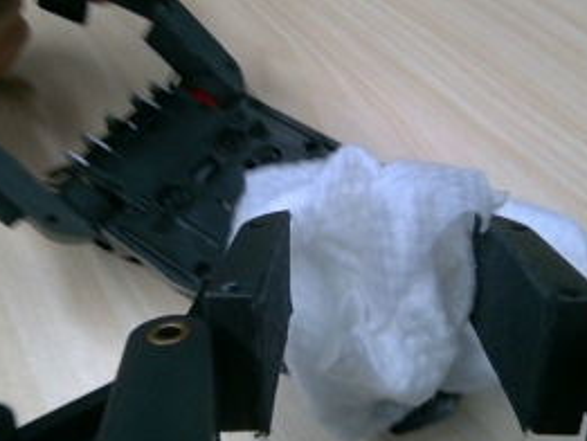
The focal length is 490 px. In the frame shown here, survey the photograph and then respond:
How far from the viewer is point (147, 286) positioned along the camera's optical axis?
17.6 centimetres

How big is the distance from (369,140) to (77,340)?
0.13 metres

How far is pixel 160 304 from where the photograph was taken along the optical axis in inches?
6.73

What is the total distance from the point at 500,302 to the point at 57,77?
0.778ft

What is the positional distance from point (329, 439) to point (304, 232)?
0.248ft

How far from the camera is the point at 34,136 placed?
0.738 ft

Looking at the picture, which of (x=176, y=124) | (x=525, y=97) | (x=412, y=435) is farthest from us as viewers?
(x=525, y=97)

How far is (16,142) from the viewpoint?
0.735 ft

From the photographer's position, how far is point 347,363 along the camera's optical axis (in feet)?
0.30

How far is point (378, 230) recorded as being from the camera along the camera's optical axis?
88 millimetres

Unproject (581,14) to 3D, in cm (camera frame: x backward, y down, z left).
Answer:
(-21.7, -9.7, -13.6)

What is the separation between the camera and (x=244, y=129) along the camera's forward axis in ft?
0.53

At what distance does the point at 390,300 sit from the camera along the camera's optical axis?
0.09 metres

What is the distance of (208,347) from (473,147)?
0.15 meters

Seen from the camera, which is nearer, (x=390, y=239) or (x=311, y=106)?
(x=390, y=239)

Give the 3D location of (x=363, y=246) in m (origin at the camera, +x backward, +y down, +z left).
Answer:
(-0.089, 0.005, -0.013)

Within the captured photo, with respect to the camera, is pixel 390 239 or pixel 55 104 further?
pixel 55 104

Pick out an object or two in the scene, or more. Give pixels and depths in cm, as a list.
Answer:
- wipe (385,271): 8.8 cm
